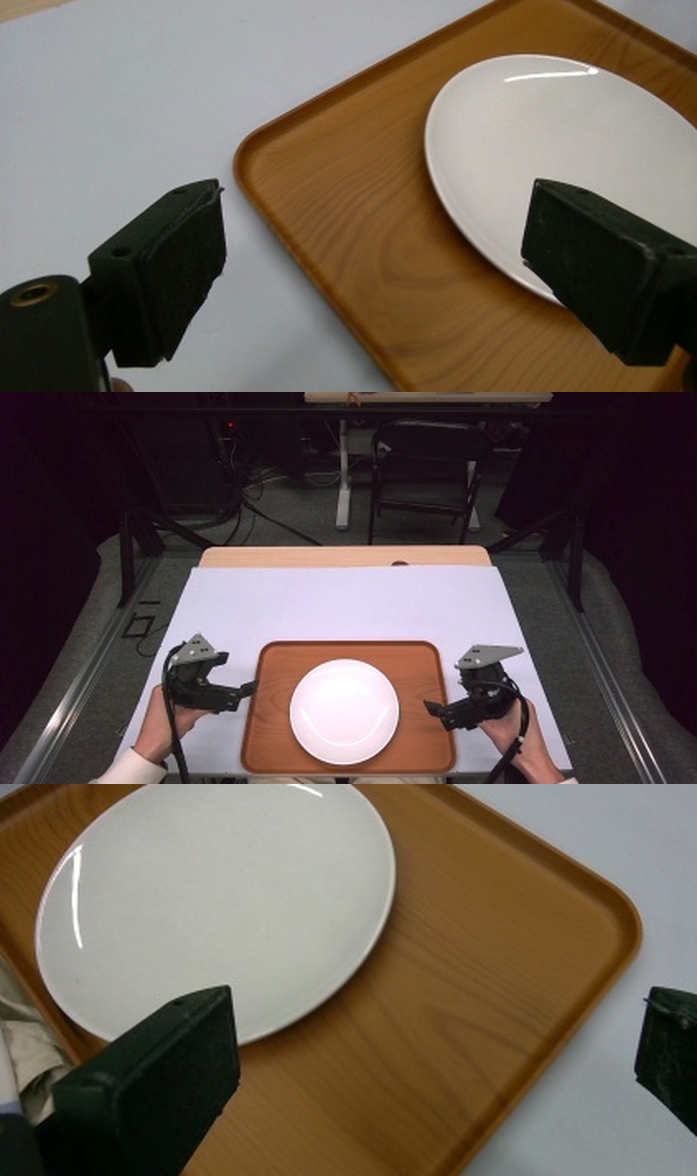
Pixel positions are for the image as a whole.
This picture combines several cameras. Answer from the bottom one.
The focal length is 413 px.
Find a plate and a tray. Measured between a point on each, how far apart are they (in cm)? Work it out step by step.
Plate: at (226, 882), depth ≈ 25.4 cm
Tray: at (493, 967), depth ≈ 22.3 cm
Offset in the image plane ≈ 16.7 cm
Depth offset = 25.4 - 22.3 = 3.1 cm
Total distance = √(offset in the image plane² + depth offset²) = √(16.7² + 3.1²) = 17.0 cm
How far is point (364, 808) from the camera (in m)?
0.254
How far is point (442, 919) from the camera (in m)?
0.238
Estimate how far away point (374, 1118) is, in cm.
19.2
